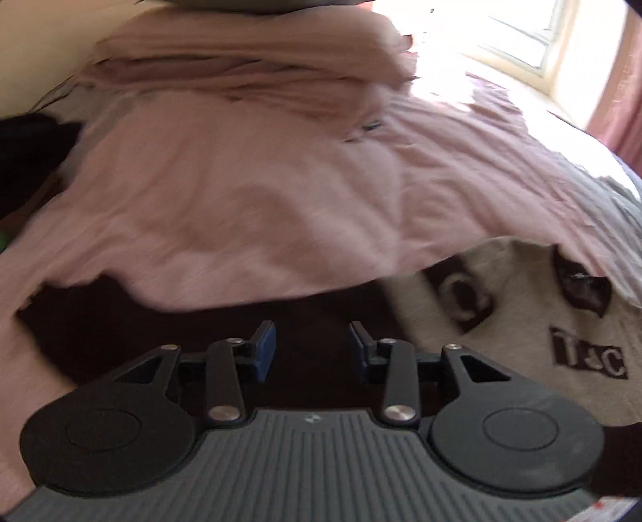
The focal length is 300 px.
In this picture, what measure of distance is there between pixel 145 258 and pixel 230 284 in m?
0.092

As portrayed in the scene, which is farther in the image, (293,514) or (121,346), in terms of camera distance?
(121,346)

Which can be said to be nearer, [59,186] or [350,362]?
[350,362]

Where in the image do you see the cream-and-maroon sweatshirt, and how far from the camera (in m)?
[522, 321], 0.241 m

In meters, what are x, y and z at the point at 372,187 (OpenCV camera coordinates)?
(0.067, -0.083, 0.337)

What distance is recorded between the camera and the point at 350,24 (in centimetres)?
36.3

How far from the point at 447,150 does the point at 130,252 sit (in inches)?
17.97

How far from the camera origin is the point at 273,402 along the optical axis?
0.173 m

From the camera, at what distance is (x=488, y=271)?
0.259 m

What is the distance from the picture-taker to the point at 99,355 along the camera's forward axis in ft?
0.549

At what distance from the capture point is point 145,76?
17.69 inches

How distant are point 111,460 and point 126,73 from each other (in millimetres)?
694

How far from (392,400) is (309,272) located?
0.626 ft

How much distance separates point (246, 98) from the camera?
0.444 m

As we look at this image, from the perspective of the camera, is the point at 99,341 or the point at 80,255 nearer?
the point at 99,341

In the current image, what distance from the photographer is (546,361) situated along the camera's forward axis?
20.8 cm

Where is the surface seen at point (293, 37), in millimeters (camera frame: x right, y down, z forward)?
(-33, -349, 379)

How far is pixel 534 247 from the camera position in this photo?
27.5 centimetres

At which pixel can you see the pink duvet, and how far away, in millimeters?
(261,201), 289 millimeters
